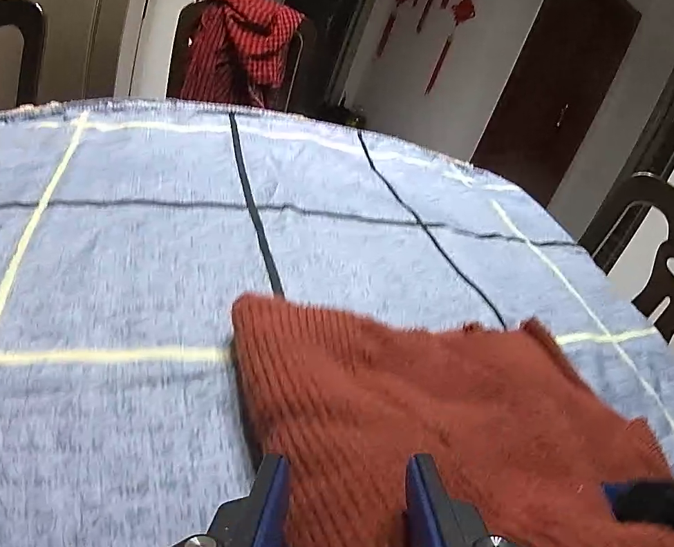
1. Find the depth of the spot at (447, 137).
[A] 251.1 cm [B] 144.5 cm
A
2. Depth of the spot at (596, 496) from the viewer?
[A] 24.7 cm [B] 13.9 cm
B
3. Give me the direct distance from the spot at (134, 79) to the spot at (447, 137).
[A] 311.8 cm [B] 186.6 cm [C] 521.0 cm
B
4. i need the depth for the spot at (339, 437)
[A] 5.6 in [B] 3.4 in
A
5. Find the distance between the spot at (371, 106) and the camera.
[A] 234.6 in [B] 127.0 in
B
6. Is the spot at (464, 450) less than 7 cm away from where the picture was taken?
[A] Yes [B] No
B
